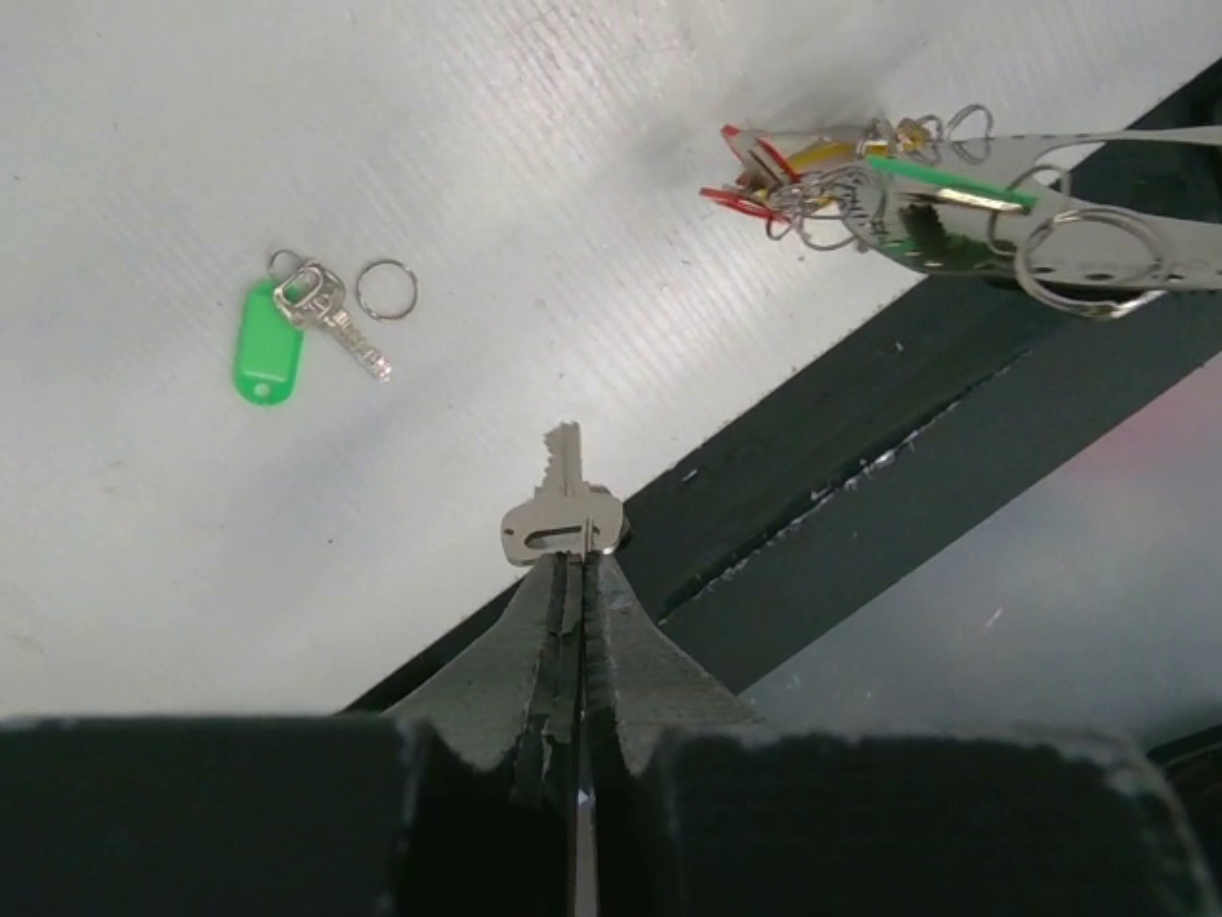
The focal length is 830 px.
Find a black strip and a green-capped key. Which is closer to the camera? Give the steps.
Black strip: at (972, 367), depth ≈ 38.4 cm
Green-capped key: at (270, 339), depth ≈ 31.6 cm
Compare the depths: 31.6 < 38.4
Answer: green-capped key
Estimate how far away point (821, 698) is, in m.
0.437
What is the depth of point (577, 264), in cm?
33.2
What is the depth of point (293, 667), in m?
0.372
